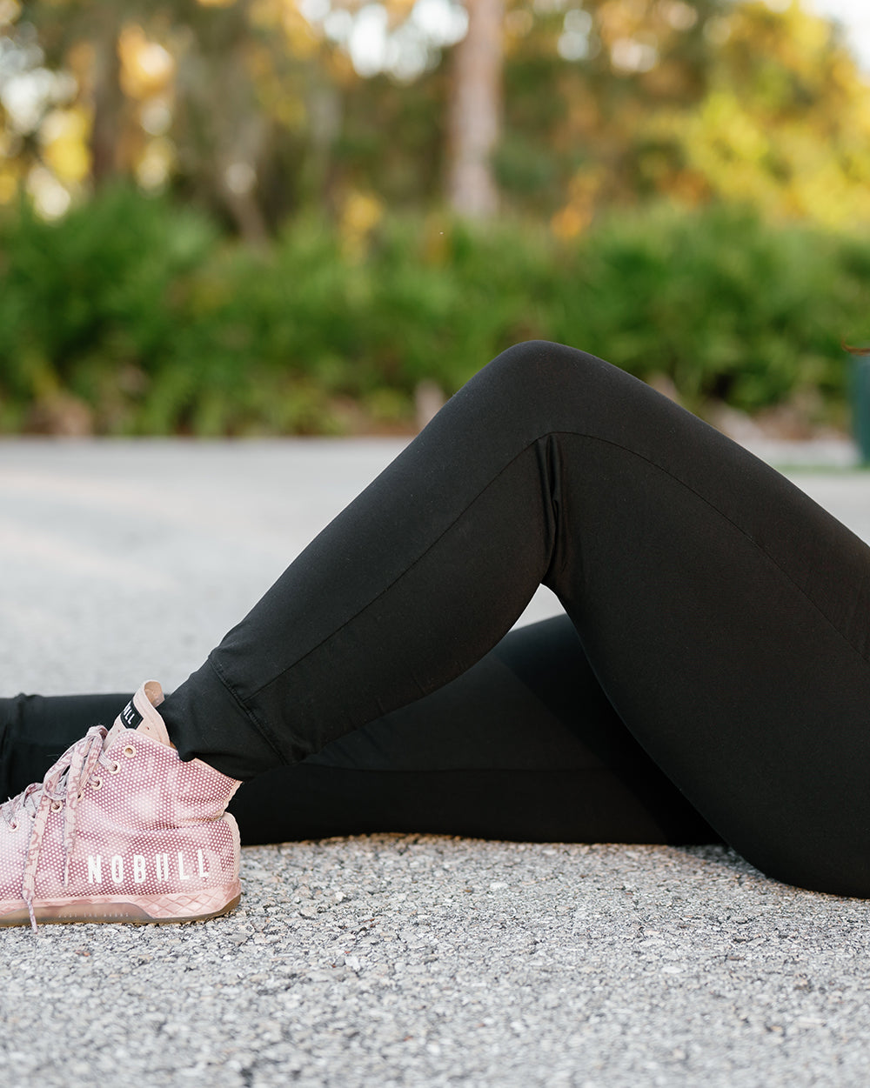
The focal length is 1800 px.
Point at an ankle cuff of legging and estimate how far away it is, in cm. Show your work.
Location: (217, 727)
Edges: (177, 689), (264, 770)
Span in the image = √((264 - 177)² + (770 - 689)²) = 119 px
True span ≈ 8.7 cm
Depth = focal length × true span / span in the image = 1800 × 8.7 / 119 = 131.6 cm
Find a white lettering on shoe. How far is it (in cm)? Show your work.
Location: (143, 867)
Edges: (87, 868), (206, 867)
Span in the image = √((206 - 87)² + (868 - 867)²) = 119 px
True span ≈ 8.9 cm
Depth = focal length × true span / span in the image = 1800 × 8.9 / 119 = 134.6 cm
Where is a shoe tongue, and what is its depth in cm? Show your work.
Location: (143, 715)
Edges: (110, 741), (159, 684)
Span in the image = √((159 - 110)² + (741 - 684)²) = 75 px
True span ≈ 5.5 cm
Depth = focal length × true span / span in the image = 1800 × 5.5 / 75 = 132.0 cm
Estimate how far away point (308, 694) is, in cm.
130.5
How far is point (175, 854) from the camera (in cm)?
134.7
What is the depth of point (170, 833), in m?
1.343
